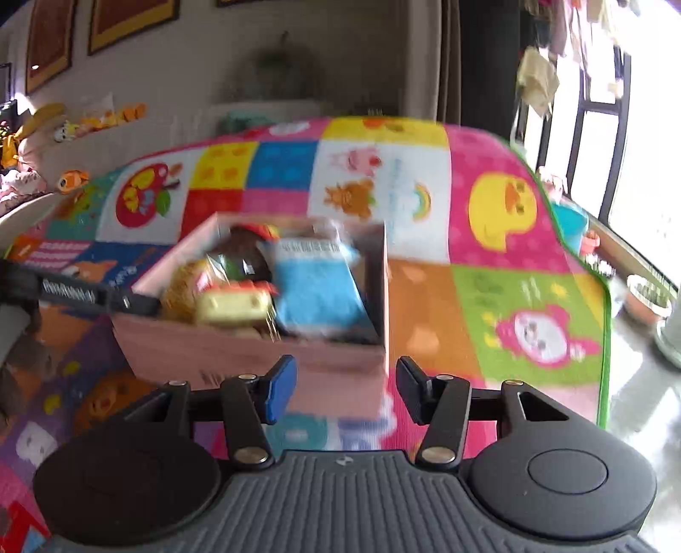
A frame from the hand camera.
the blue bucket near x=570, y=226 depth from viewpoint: 88.9 centimetres
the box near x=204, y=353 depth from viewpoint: 18.5 centimetres
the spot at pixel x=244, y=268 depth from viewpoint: 25.2 centimetres
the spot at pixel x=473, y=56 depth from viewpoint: 67.5 centimetres
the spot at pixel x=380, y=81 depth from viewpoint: 103.6 centimetres
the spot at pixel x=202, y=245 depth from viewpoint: 31.0 centimetres
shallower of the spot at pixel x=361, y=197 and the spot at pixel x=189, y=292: the spot at pixel x=189, y=292
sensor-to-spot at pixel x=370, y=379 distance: 18.1 centimetres
